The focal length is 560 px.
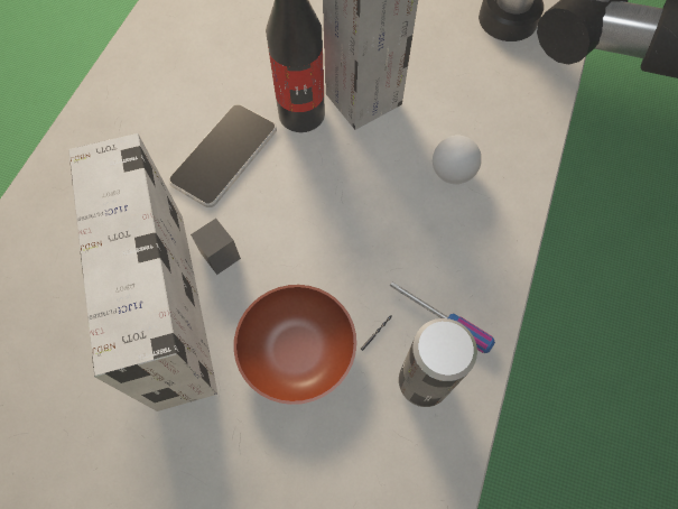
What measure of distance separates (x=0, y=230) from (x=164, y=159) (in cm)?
20.4

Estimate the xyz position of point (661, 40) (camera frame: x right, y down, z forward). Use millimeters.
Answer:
(309, -204, 544)

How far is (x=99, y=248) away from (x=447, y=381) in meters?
0.31

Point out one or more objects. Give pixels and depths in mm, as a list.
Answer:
- phone (222, 155): 692 mm
- screwdriver (479, 333): 586 mm
- block (216, 246): 597 mm
- can (437, 361): 458 mm

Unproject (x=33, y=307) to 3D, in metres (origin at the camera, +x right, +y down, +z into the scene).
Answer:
(-0.336, 0.058, 0.619)

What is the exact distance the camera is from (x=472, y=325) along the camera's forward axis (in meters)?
0.59

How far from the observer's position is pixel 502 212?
66.8 centimetres

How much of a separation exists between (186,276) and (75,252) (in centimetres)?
16.3

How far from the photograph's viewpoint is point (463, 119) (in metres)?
0.72

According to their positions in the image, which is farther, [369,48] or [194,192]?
[194,192]

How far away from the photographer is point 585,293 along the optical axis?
4.865 ft

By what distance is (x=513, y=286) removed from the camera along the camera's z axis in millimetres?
629

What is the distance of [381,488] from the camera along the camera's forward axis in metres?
0.54

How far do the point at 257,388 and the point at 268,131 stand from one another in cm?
32.4

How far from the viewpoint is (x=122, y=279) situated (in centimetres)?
45.7

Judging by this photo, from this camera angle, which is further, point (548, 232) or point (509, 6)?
point (548, 232)

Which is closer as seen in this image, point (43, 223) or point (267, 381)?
point (267, 381)

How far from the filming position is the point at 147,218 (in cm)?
48.1
